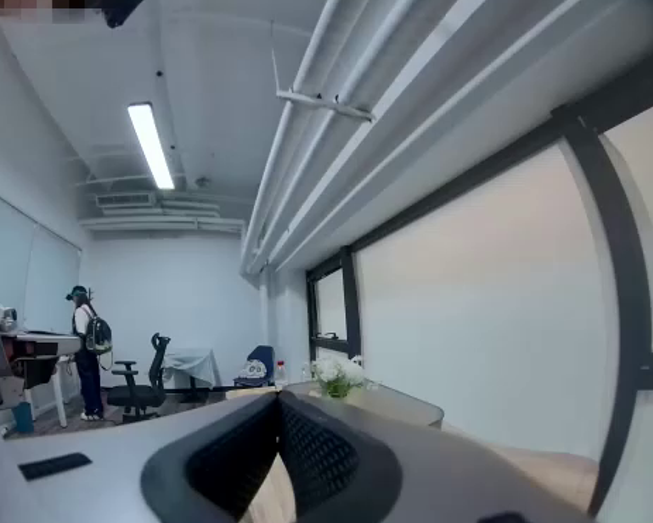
From the lens, point [356, 350] is about 1.67 m away.
Seen from the camera, point [184, 371] lies further off than point [144, 116] by about 0.90 m.
Subtracting the depth of point [325, 96] from that of point [151, 309] gives 1.58 m.
The Euclidean distance from point [151, 309] to point [229, 168] measures 2.30 m.
Point [136, 279] sits 2.38 m from the camera.
